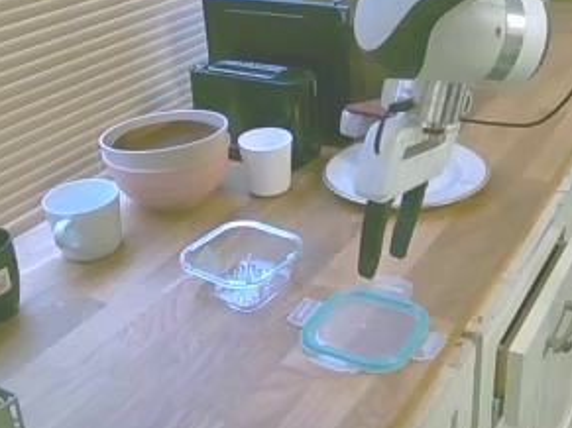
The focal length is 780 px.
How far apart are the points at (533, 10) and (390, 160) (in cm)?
18.6
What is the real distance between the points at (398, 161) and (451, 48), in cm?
14.3
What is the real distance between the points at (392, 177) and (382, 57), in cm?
14.3
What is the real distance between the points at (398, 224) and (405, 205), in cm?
2.6
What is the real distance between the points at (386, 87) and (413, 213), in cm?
16.4
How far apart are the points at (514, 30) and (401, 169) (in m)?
0.179
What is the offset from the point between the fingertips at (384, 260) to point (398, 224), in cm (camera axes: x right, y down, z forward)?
1.9, -3.9, 2.8
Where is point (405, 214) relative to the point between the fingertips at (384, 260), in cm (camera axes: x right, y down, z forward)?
2.7, -5.0, 2.1
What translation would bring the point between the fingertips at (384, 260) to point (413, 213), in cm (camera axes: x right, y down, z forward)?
3.5, -5.3, 1.6
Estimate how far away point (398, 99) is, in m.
0.787
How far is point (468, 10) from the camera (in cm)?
65.7
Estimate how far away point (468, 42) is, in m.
0.660
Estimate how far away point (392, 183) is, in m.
0.765
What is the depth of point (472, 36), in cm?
66.0
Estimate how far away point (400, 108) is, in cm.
76.1
